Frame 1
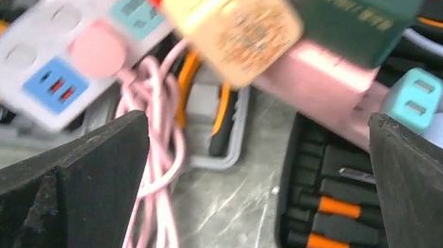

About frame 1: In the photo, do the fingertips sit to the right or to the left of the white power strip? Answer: Right.
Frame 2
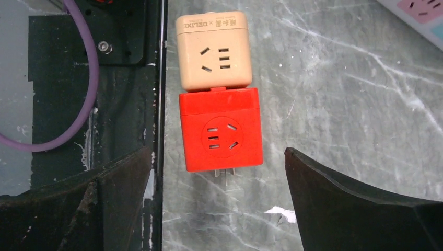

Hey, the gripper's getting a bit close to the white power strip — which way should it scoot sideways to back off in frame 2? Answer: Left.
